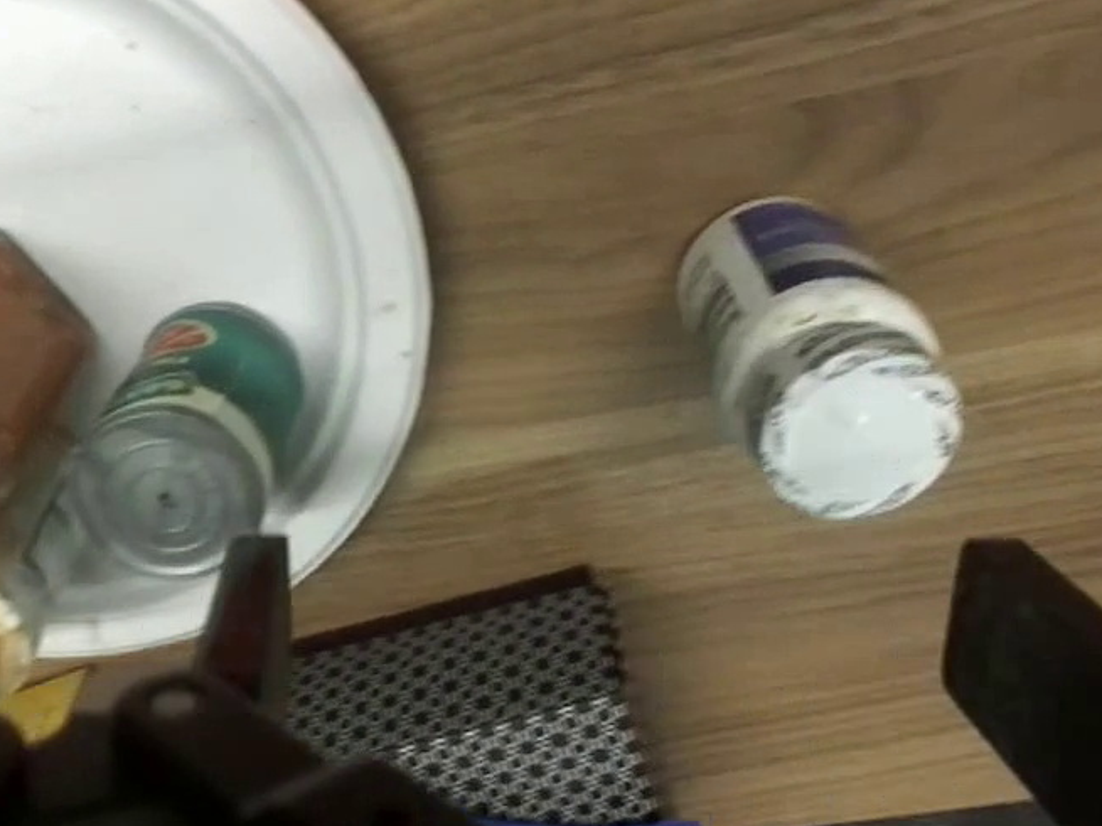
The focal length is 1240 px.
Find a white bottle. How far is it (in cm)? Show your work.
Position in the image: (838, 400)
Endpoints: (726, 435), (893, 291)
Apparent size = √((893 - 726)² + (435 - 291)²) = 221 px
Physical size ≈ 4.6 cm
Distance = focal length × physical size / apparent size = 1240 × 4.6 / 221 = 25.8 cm
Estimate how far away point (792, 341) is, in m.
0.26
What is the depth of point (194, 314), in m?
0.32
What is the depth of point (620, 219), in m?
0.32
